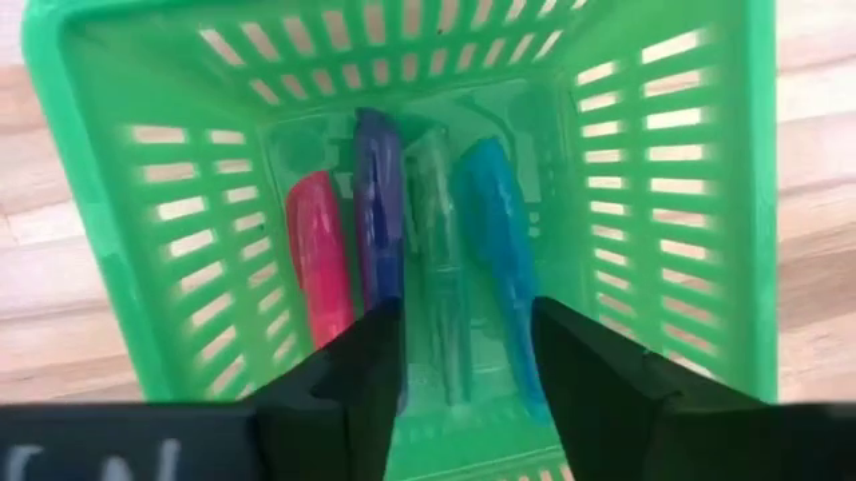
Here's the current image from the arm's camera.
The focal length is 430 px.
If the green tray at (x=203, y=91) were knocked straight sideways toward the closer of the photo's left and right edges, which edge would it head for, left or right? left
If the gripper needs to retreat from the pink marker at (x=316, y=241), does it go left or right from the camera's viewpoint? right
